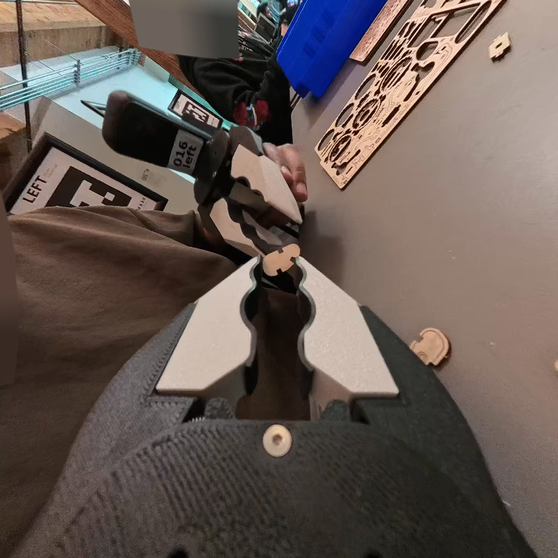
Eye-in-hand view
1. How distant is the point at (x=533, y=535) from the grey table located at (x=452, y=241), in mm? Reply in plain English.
The straight-line distance between the grey table located at (x=452, y=241) and the point at (x=533, y=535) is 116 millimetres.
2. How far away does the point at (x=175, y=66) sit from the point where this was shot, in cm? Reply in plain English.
The point at (x=175, y=66) appears at a camera distance of 145 centimetres.
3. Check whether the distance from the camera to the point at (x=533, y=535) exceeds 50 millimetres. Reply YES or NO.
YES
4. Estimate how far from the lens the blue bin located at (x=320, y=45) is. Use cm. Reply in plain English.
In camera coordinates, the blue bin located at (x=320, y=45) has a depth of 40 centimetres.
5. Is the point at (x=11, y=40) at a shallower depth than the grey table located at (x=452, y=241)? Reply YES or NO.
NO
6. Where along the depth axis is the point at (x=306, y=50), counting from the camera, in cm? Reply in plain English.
The distance between the lens and the point at (x=306, y=50) is 40 centimetres.
